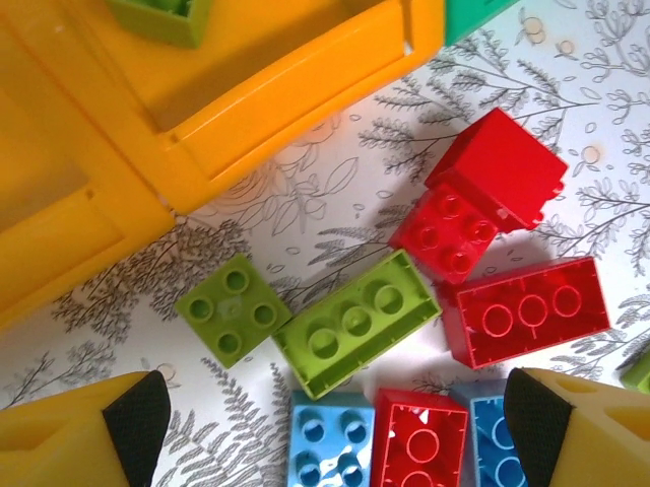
To crop this photo so the red lego at pixel <502, 317> is cut out but the lime green lego at pixel <348, 329> stays in, which side should be trimmed: right or left? Return JSON.

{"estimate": "right"}

If this photo were mirrored top-to-bottom, would the lime green lego at pixel <348, 329> appear on the left or right of the red lego at pixel <502, 317>? Return JSON.

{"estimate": "left"}

